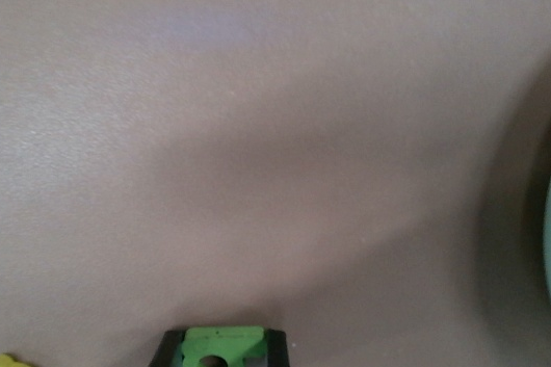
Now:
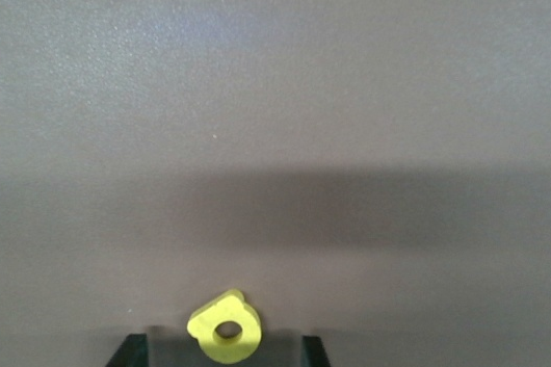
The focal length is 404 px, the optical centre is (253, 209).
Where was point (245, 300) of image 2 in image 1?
[15, 360]
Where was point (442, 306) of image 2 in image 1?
[191, 288]
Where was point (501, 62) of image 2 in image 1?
[112, 48]
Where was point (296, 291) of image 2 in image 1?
[54, 332]
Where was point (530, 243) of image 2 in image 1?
[237, 195]
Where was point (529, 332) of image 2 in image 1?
[286, 276]
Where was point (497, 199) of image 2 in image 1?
[182, 169]
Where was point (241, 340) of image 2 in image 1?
out of view
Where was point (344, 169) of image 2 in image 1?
[31, 207]
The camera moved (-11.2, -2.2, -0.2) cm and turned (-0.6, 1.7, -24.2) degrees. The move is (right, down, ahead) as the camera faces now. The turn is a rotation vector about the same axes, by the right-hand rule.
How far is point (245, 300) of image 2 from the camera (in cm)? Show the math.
Match in image 1: (15, 360)
Lens distortion: small
With the camera's turn undone = (15, 360) rotated by (0.6, -1.7, 24.2) degrees = (-42, 243)
Parallax in x = -42 - 245 = -287 px
Pixels from centre = -42 - 253 = -295 px
Depth = (focal length * move right - pixels from centre * move ahead) / parallax = (404 * (-11.2) - (-295) * (-0.2)) / (-287) = (-4524.8 - 59) / (-287) = -4583.8 / (-287) = 16.0 cm
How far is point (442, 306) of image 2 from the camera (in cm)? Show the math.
Match in image 1: (191, 288)
Lens distortion: small
With the camera's turn undone = (191, 288) rotated by (0.6, -1.7, 24.2) degrees = (153, 249)
Parallax in x = 153 - 442 = -289 px
Pixels from centre = 153 - 253 = -100 px
Depth = (focal length * move right - pixels from centre * move ahead) / parallax = (404 * (-11.2) - (-100) * (-0.2)) / (-289) = (-4524.8 - 20) / (-289) = -4544.8 / (-289) = 15.7 cm
